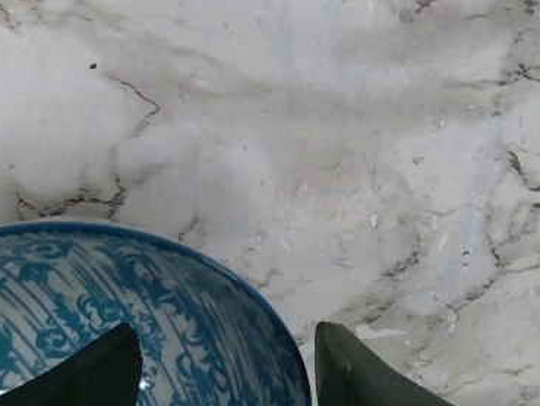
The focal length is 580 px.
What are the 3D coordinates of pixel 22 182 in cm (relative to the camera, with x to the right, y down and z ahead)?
(-7.1, -0.6, 16.3)

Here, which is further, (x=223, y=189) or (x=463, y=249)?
(x=463, y=249)

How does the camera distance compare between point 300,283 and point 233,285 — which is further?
point 300,283

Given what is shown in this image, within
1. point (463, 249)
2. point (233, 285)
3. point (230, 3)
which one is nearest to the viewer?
point (233, 285)

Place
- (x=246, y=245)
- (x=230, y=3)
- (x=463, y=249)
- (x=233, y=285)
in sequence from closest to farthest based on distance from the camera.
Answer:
(x=233, y=285), (x=230, y=3), (x=246, y=245), (x=463, y=249)

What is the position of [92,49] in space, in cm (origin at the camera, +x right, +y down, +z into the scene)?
(-4.7, -4.1, 15.7)

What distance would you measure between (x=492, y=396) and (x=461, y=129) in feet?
0.38

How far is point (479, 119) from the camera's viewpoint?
19.1 cm

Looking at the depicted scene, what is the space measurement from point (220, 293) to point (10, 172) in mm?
69

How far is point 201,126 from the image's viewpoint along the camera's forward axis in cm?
17.0

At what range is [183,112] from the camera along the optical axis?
168 millimetres

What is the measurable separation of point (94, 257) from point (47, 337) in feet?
0.11

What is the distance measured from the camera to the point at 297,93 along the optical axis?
6.84 inches

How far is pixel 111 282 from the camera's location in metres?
0.16

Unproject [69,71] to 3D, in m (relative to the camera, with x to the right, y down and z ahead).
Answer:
(-0.054, -0.035, 0.157)

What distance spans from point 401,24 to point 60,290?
12.6 centimetres

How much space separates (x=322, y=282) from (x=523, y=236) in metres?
0.08

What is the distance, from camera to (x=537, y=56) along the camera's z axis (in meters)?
0.19

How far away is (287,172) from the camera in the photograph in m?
0.18

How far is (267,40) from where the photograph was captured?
0.17 meters

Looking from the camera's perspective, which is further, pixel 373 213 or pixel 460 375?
pixel 460 375

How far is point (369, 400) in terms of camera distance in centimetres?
8.9
